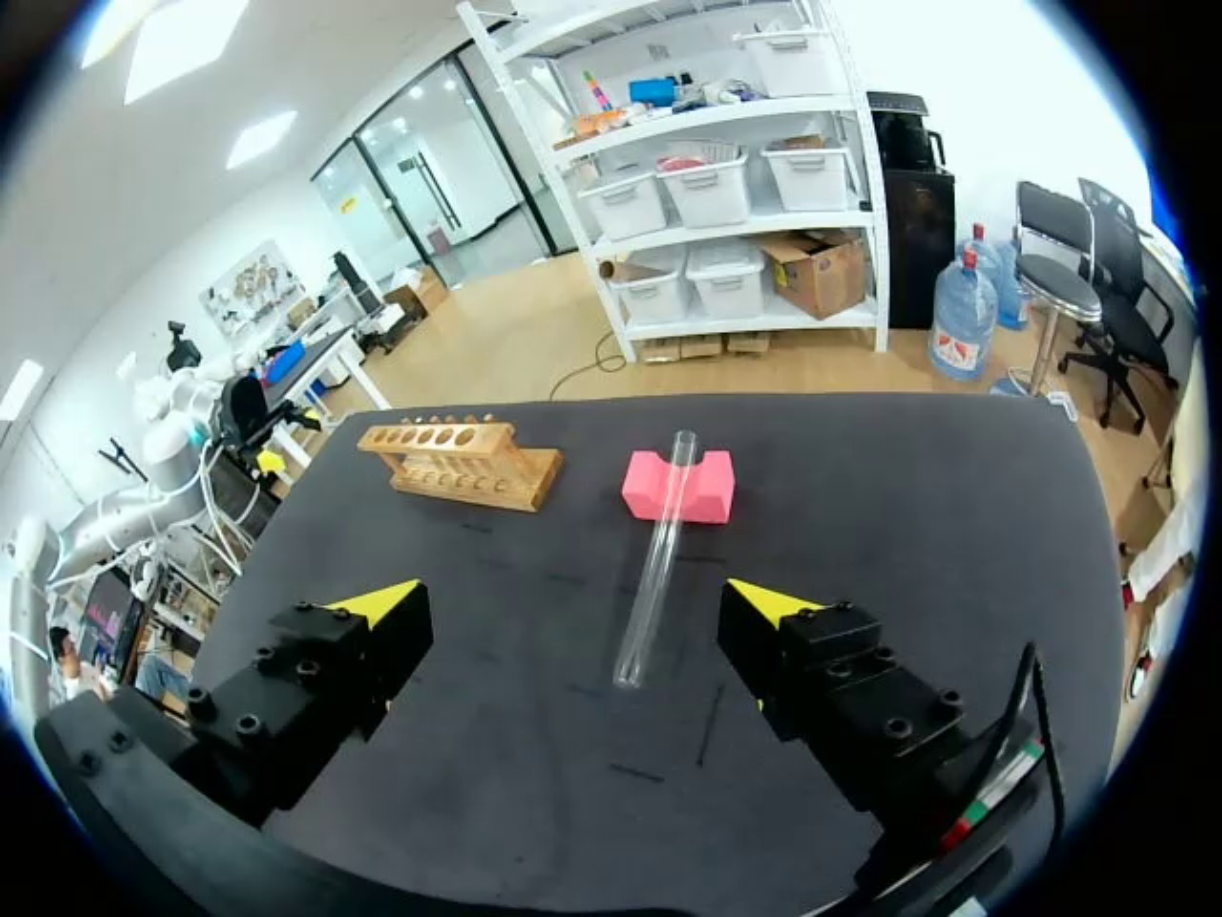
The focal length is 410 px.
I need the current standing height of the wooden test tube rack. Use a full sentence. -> The wooden test tube rack stands 8.5 cm high.
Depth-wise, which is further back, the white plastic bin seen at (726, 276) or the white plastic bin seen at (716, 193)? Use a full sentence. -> Of the white plastic bin seen at (726, 276) and the white plastic bin seen at (716, 193), the one with the larger depth is the white plastic bin seen at (726, 276).
